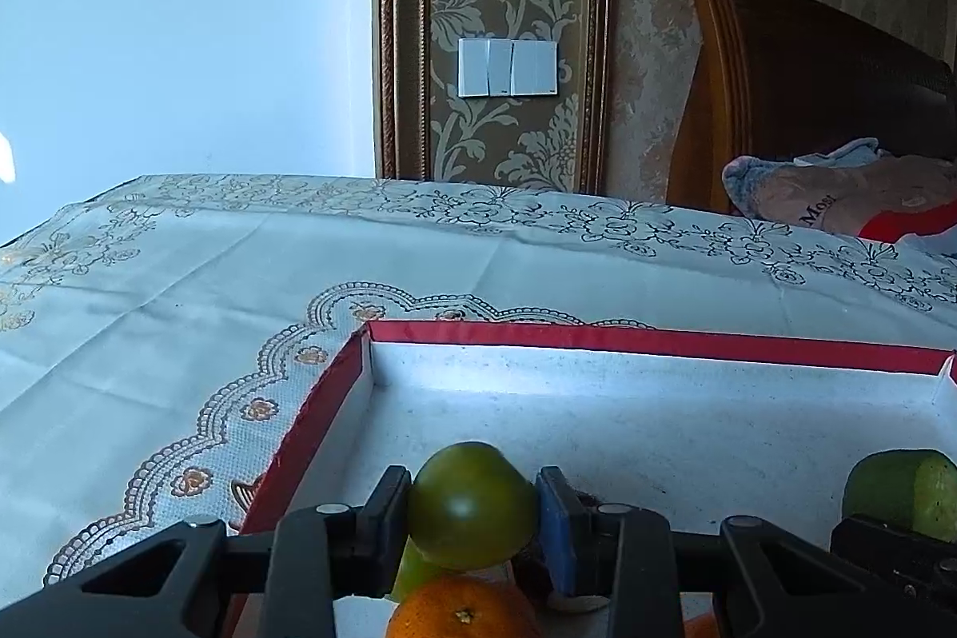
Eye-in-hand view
**Question:** For a two-finger grasp, how wide is the yellow-green fruit near column 472, row 510?
**Answer:** 3.1 centimetres

**Question:** The orange near column 459, row 611 from the yellow-green fruit near column 472, row 510, distance?
**Answer:** 3.0 centimetres

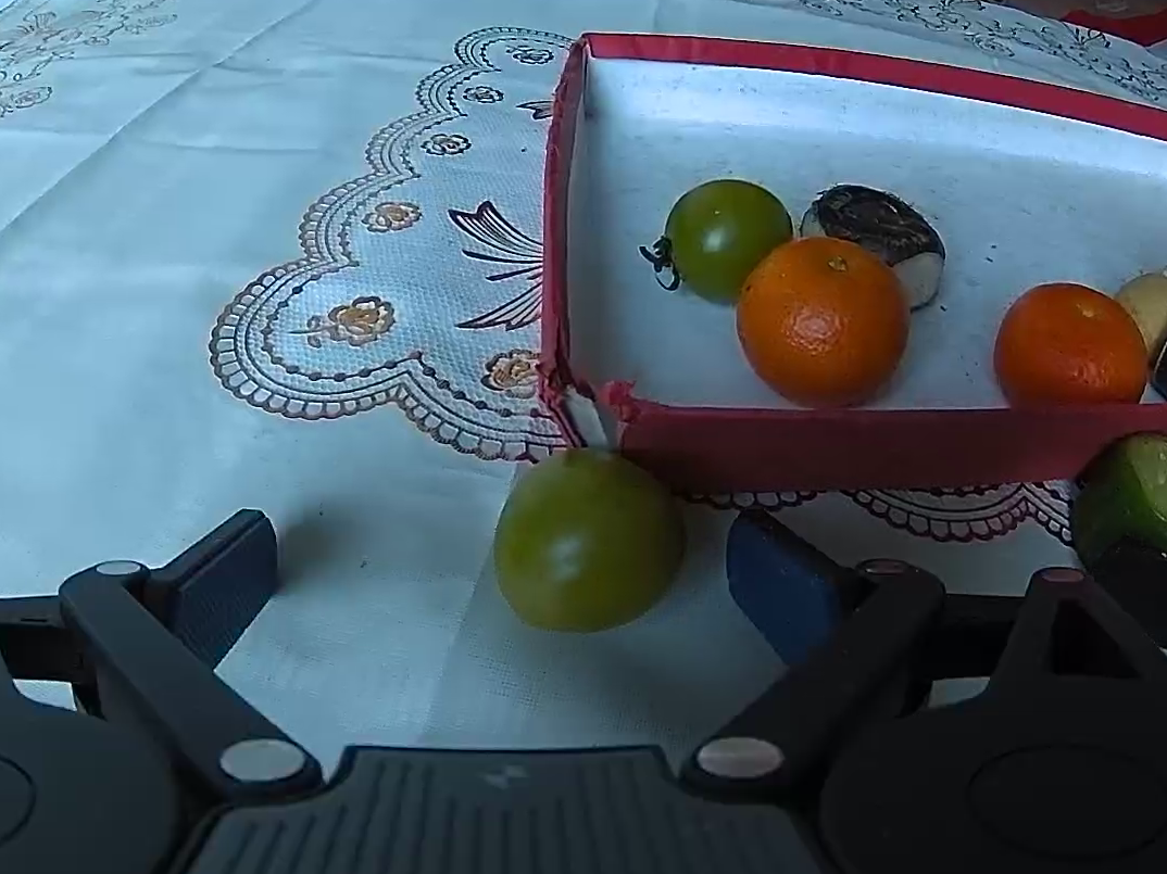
**Question:** For a two-finger grasp, how wide is the dark green tomato near column 587, row 536?
**Answer:** 3.4 centimetres

**Question:** The dark green tomato near column 587, row 536 from the orange near column 823, row 312, distance?
**Answer:** 8.1 centimetres

